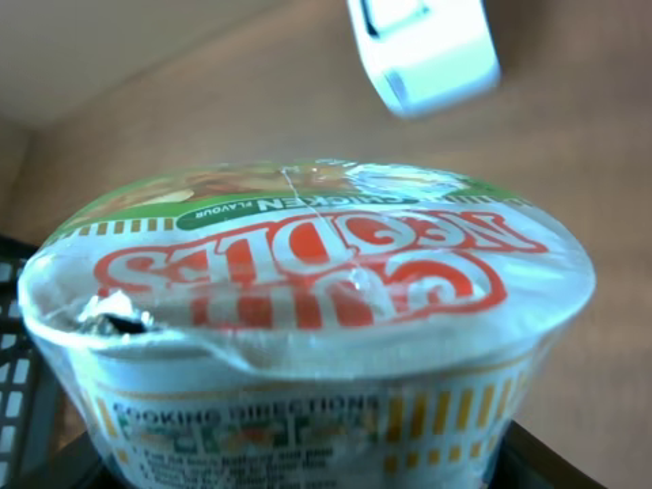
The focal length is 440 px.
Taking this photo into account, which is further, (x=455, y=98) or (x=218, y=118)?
(x=218, y=118)

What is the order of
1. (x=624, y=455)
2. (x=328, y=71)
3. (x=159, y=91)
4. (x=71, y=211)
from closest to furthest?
(x=624, y=455), (x=328, y=71), (x=159, y=91), (x=71, y=211)

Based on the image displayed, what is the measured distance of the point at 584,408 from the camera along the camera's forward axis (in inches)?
9.74

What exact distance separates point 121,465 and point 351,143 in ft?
1.17

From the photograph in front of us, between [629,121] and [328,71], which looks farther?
[328,71]

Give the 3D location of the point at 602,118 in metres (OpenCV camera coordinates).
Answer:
(0.176, -0.080, 0.285)

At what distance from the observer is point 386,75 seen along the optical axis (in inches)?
13.22

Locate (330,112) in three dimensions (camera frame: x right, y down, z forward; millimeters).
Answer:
(4, -125, 415)

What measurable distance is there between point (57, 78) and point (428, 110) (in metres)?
0.61

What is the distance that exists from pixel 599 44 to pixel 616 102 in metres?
0.05

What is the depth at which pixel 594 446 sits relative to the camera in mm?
240

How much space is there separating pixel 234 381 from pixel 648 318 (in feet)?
0.88

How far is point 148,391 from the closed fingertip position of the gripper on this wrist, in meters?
0.05

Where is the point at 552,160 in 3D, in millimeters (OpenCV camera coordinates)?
(149, -55, 294)

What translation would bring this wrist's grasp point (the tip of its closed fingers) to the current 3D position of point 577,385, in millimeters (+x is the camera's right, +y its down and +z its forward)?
(145, 45, 157)

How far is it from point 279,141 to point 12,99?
578 millimetres

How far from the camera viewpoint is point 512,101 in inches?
12.64

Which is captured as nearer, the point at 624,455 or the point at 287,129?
the point at 624,455

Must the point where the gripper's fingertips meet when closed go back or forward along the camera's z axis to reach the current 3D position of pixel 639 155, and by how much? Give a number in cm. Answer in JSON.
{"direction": "forward", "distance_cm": 17.3}

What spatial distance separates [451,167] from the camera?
0.33 meters

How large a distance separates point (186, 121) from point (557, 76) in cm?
41.1

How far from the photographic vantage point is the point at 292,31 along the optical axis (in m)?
0.48

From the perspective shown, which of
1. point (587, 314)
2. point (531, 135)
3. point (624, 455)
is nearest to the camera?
point (624, 455)

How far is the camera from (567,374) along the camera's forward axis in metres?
0.26

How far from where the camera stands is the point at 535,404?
0.26 meters

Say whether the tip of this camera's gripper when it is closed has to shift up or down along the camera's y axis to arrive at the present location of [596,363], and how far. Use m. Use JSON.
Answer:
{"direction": "down", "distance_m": 0.032}

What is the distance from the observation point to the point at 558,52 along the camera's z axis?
1.027ft
